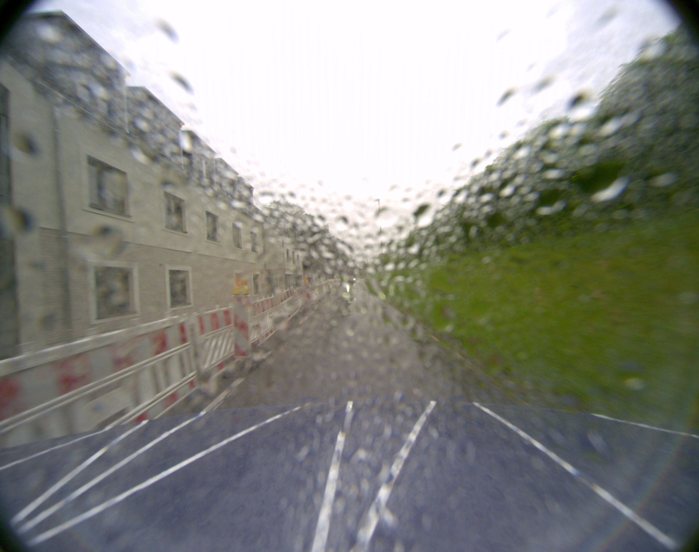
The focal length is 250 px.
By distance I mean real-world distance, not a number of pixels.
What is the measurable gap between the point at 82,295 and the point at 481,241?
14062mm

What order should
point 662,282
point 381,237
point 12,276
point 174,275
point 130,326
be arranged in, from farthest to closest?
point 381,237
point 174,275
point 130,326
point 12,276
point 662,282

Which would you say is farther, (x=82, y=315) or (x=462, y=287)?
(x=462, y=287)

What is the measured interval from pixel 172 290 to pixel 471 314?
33.5 ft

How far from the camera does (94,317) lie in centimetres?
633

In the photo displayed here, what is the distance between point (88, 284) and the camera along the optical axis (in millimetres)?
6135

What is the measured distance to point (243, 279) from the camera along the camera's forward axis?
14.8 m

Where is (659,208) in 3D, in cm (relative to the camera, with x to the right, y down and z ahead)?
(616, -140, 490)

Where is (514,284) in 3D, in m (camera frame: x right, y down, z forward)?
(4.07, 0.14, 6.09)

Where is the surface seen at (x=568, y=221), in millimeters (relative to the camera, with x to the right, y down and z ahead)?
(6162, -1612, 6955)

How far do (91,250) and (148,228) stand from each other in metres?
2.05

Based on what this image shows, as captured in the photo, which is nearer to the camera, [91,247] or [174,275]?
[91,247]

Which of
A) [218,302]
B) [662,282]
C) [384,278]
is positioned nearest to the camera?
[662,282]

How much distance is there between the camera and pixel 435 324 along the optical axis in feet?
21.5

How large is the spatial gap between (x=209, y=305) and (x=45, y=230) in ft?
20.4

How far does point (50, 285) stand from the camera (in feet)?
17.6

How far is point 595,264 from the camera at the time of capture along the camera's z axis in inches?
176

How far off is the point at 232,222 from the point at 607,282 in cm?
1490

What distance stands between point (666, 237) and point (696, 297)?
194cm

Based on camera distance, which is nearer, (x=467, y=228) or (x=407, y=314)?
(x=407, y=314)

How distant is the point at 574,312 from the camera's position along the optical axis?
3.90 m

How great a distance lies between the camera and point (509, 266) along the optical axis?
7.18 metres

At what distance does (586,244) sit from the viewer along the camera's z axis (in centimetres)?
581
